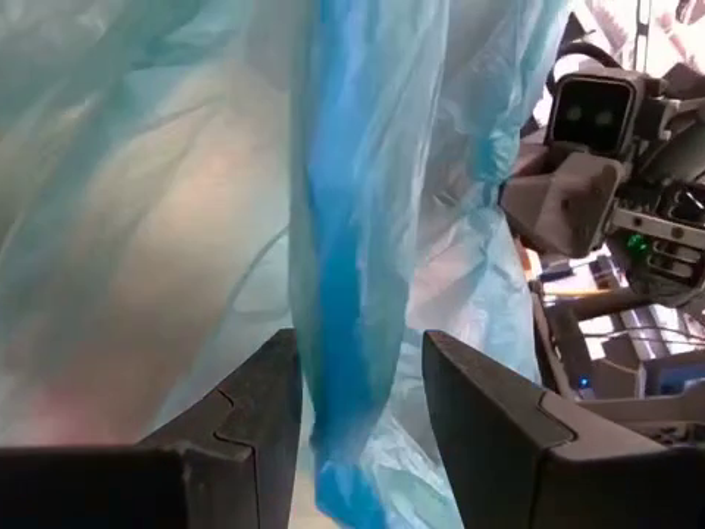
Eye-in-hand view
Of pixel (692, 127) and pixel (698, 428), which one is farther from the camera?

My answer is pixel (698, 428).

What's the depth of pixel (448, 385) in this frame? Give it in inches.

Looks like 3.5 in.

What's nearer the camera in this picture, pixel (616, 224) or pixel (234, 462)?

Pixel (234, 462) is the nearer one.

Which one is closer to the lens, pixel (673, 422) or pixel (586, 175), in this image?

It looks like pixel (586, 175) is nearer.

